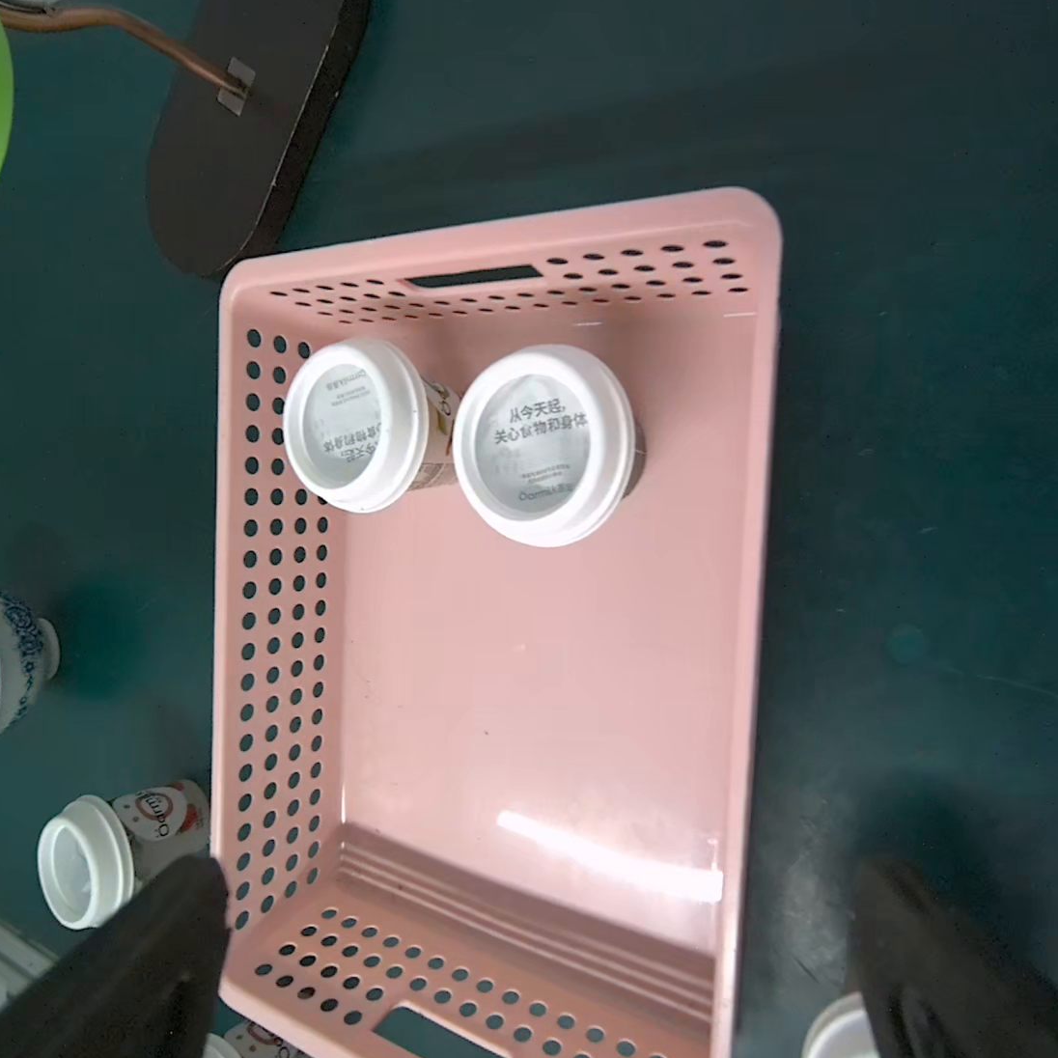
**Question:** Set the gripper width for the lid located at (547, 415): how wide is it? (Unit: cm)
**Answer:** 7 cm

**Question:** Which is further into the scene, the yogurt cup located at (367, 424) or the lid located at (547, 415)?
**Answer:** the yogurt cup

